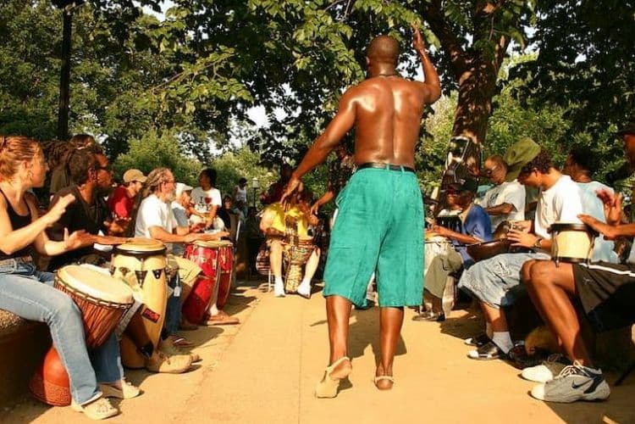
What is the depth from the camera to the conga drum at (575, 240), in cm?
455.5
